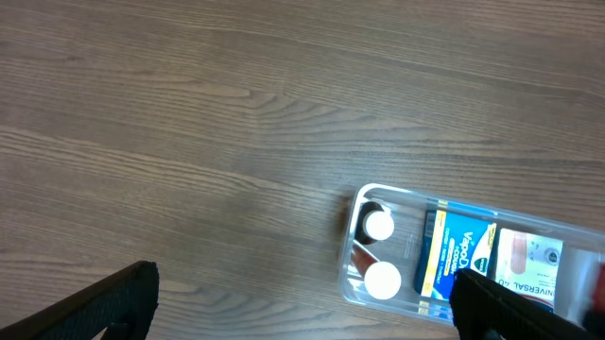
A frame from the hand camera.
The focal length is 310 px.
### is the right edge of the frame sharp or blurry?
a bit blurry

### Work out how far the surface at (161, 76) is from the camera's viewpoint. Reply in plain English.
That's 44.3 centimeters.

### Given 62 centimeters, is the white box located at (529, 260) nearer the camera than that? True or false?
True.

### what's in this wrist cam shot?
A clear plastic bin holding white-capped bottles and small medicine-style boxes sits on a brown wood-grain surface, with black gripper fingers at the bottom corners.

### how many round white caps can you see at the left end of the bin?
two

